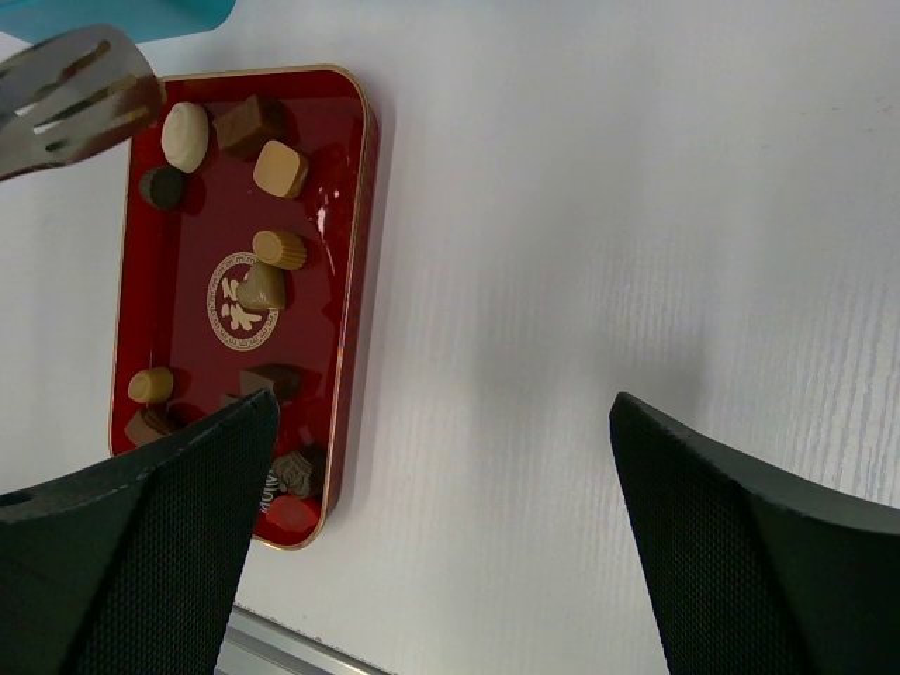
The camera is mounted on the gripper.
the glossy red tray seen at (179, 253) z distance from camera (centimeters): 32.8
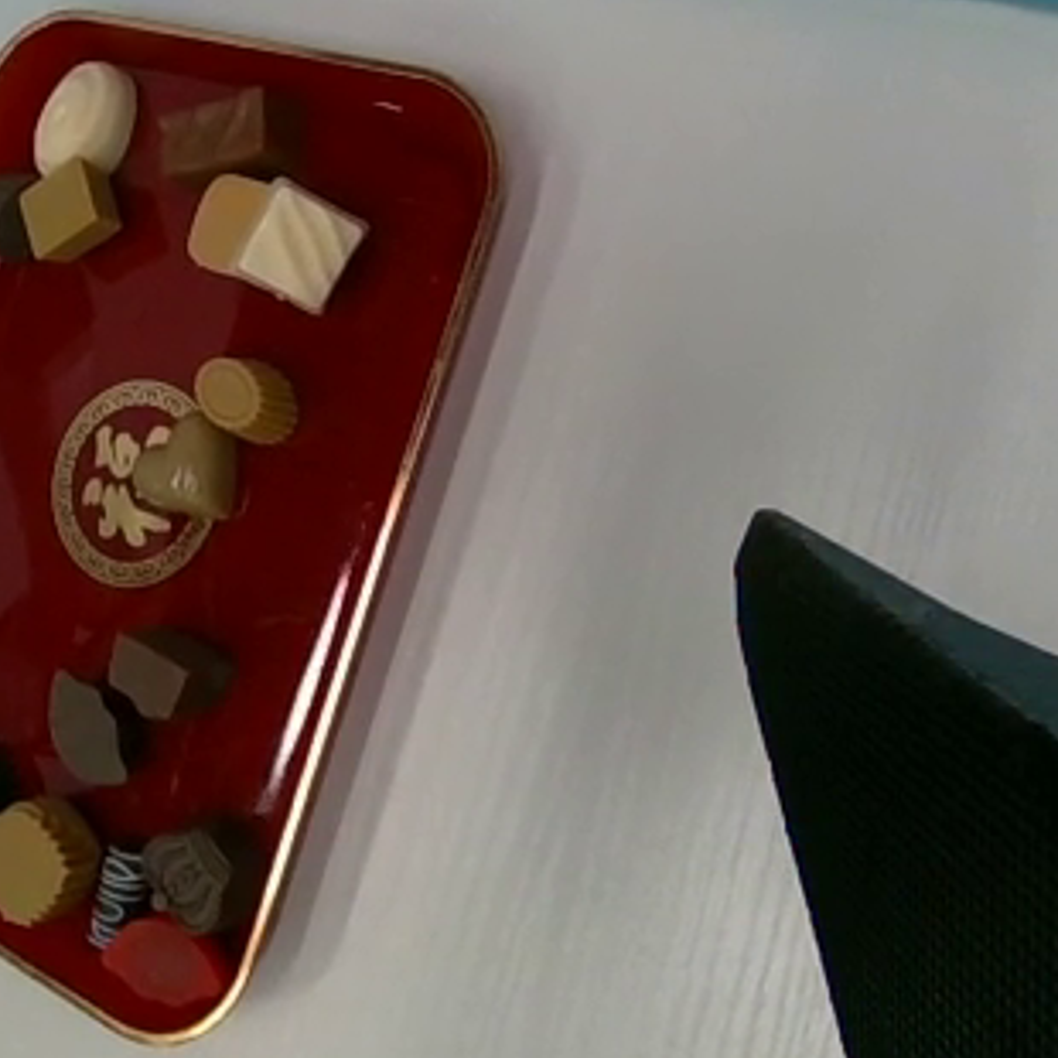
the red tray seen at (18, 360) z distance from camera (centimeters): 38.2
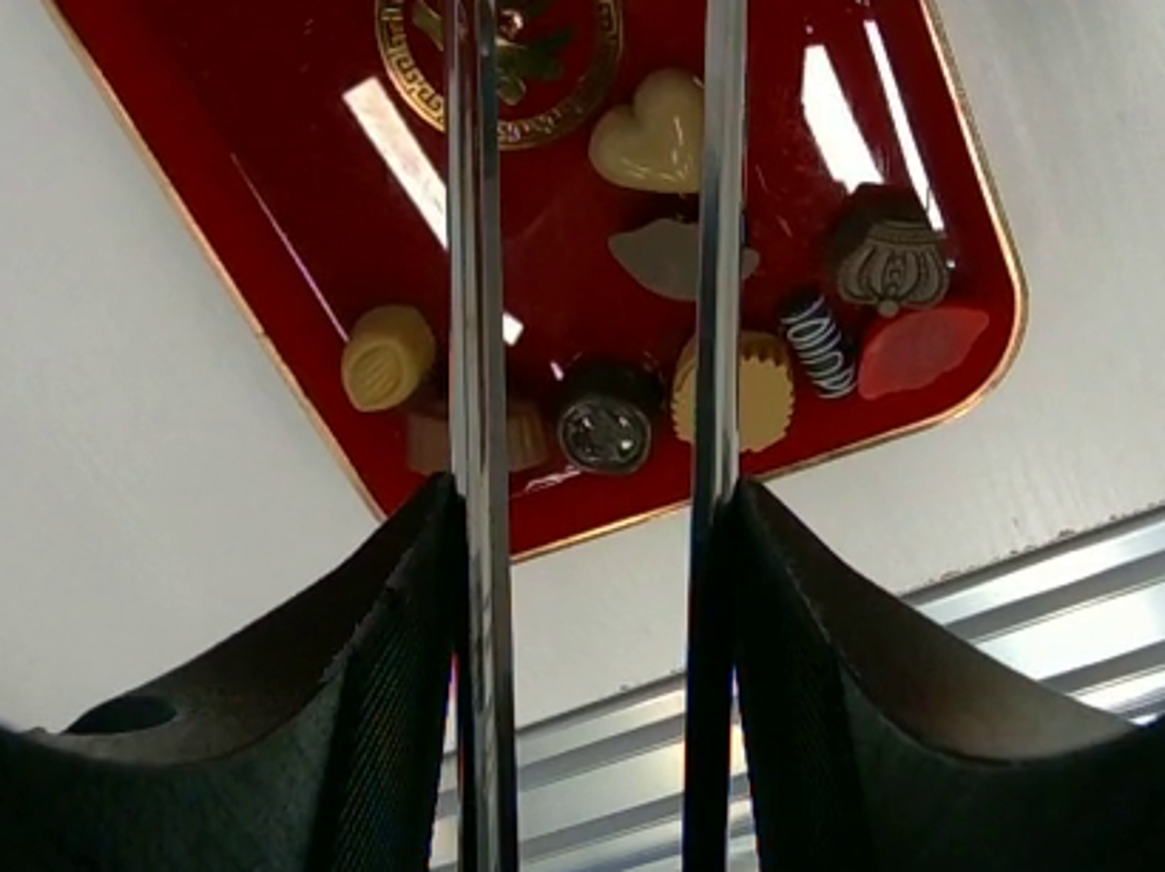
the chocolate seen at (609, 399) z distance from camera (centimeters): 26.7
